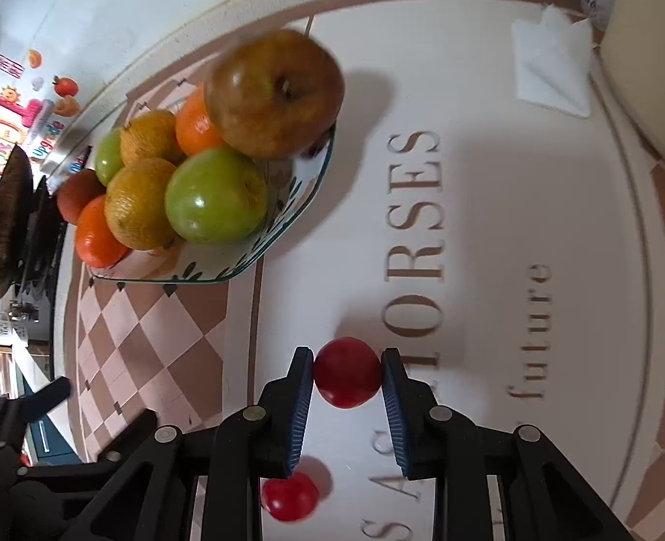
> Next, the distance between pixel (x=311, y=136) and pixel (x=533, y=301). [cm] Reply in plain English.
Around 12.8 cm.
> Tell me how far it is between pixel (x=175, y=422) and pixel (x=417, y=250). [cm] Reply in plain English.
About 20.2 cm.
> ok so pixel (x=256, y=224) and pixel (x=175, y=422), which one is further away from the camera in this shot
Reply in plain English.
The more distant is pixel (x=175, y=422).
